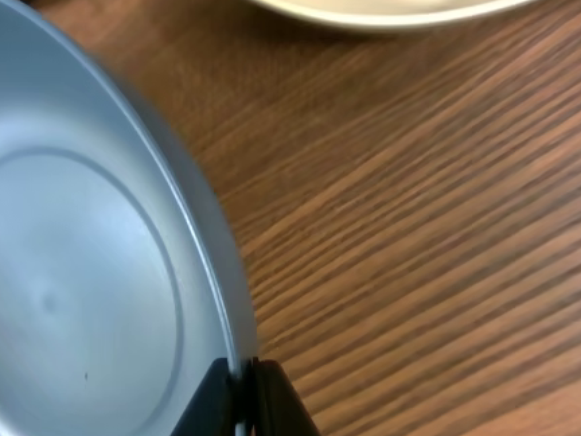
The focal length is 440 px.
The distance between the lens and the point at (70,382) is 15 centimetres.
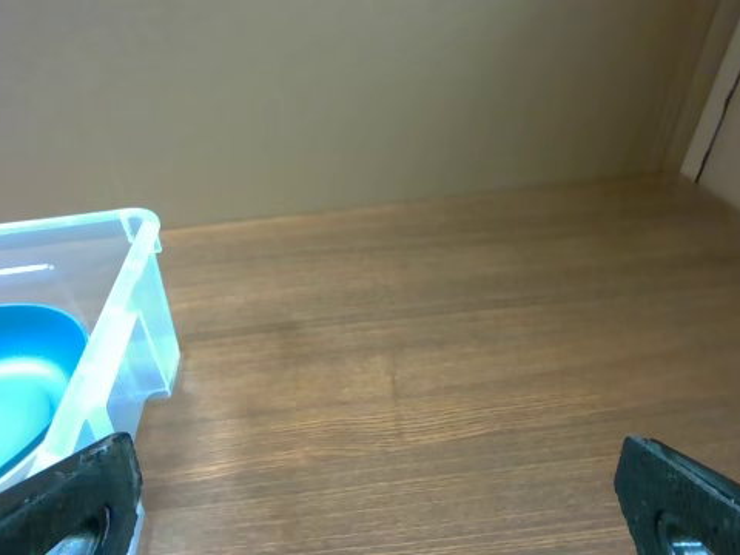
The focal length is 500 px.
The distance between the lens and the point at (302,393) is 42 centimetres.
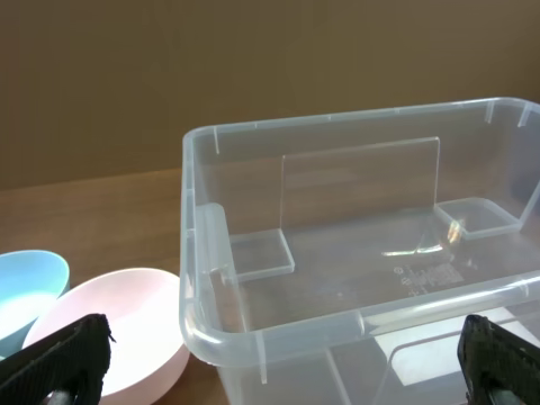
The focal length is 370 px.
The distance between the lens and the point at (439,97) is 63 centimetres.
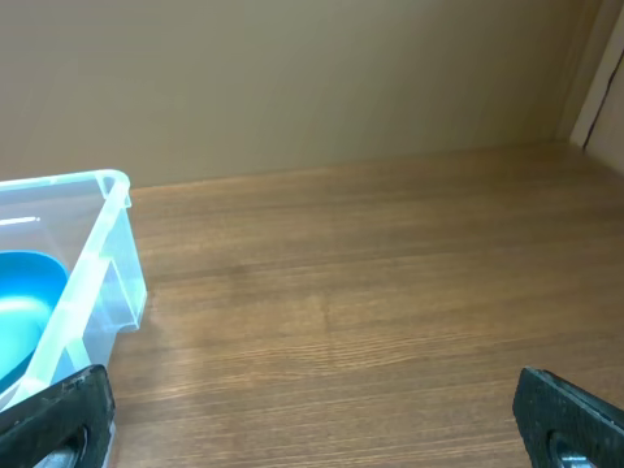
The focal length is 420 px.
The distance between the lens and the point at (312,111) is 63 centimetres.
